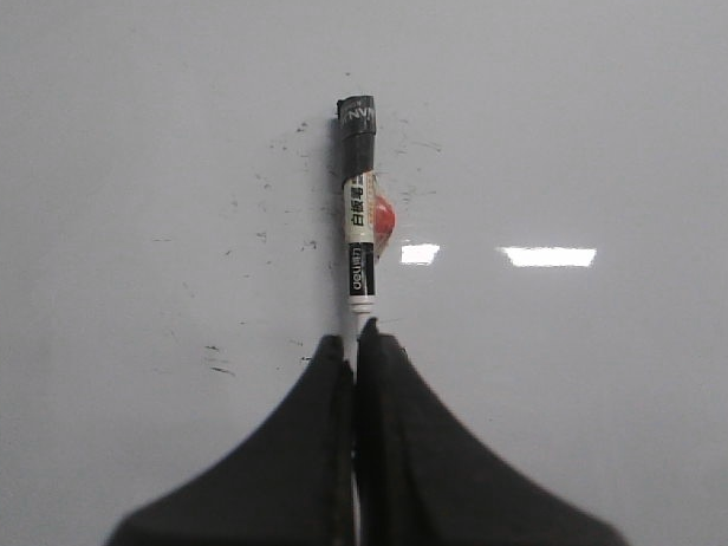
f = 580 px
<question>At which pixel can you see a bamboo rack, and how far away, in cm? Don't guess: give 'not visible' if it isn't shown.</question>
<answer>not visible</answer>
<question>Point to a marker. Don't guess: give 'not visible' if it isn't shown.</question>
<answer>(361, 222)</answer>
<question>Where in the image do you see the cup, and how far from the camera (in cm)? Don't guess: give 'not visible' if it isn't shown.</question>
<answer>not visible</answer>
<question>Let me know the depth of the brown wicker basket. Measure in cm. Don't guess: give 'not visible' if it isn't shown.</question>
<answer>not visible</answer>
